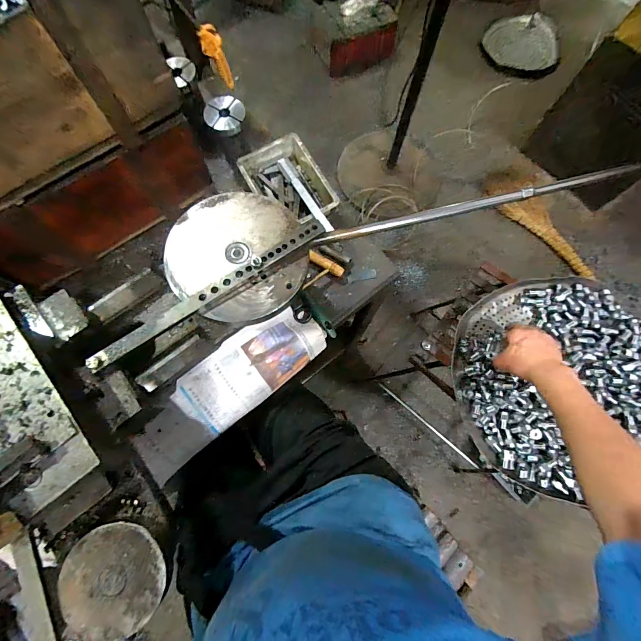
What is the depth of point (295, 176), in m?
0.593
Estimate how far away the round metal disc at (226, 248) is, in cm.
45.1
